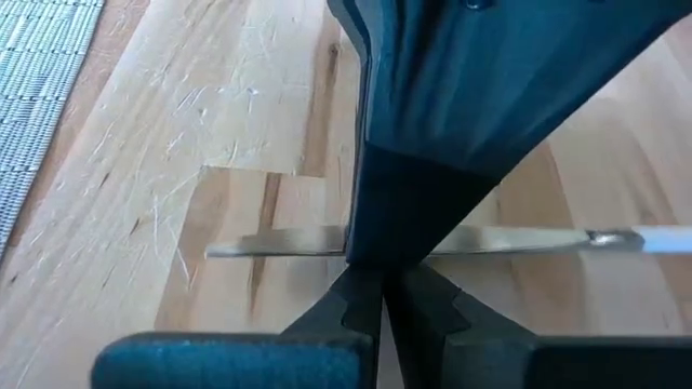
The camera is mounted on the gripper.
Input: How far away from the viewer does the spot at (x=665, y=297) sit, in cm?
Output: Around 11.6 centimeters
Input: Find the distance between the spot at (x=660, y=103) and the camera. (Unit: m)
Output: Around 0.163 meters
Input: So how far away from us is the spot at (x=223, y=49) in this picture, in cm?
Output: Around 14.8 centimeters
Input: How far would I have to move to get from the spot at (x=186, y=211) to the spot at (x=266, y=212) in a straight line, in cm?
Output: Around 2.5 centimeters
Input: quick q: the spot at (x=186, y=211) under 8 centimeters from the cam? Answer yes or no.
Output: No
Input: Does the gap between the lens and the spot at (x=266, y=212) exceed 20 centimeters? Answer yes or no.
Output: No
